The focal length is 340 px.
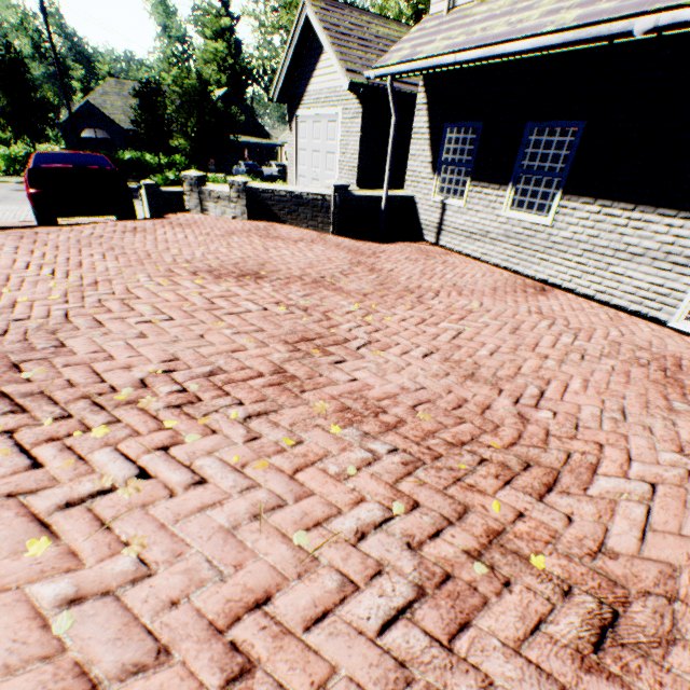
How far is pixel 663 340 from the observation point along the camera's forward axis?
483 centimetres

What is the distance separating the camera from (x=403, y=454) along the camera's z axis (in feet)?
8.11

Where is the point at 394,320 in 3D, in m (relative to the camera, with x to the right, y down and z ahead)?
(0.63, -0.31, 4.44)

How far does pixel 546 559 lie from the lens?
1.93 meters

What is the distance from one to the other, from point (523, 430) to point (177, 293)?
13.3 ft

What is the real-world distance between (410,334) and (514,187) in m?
4.60

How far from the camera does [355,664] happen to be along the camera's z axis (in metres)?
1.43

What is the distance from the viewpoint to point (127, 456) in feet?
7.11

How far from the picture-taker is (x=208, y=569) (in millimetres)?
1668

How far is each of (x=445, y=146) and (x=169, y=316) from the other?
23.7ft

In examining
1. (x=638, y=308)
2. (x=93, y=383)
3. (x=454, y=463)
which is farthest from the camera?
(x=638, y=308)

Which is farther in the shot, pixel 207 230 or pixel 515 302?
pixel 207 230

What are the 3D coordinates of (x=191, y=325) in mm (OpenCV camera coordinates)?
(-1633, -212, 3666)

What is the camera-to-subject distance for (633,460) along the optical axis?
2.68m

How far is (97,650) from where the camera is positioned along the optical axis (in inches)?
53.9

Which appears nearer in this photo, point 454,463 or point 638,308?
point 454,463

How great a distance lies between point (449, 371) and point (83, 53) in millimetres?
104964

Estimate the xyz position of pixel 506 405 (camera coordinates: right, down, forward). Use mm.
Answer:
(1465, 553, 3135)

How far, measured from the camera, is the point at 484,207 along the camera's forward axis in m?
7.30

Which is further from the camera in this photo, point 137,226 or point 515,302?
point 137,226

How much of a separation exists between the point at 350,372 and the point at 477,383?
4.13ft

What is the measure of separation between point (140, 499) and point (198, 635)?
0.80 metres

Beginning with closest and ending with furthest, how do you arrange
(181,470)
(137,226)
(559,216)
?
1. (181,470)
2. (559,216)
3. (137,226)
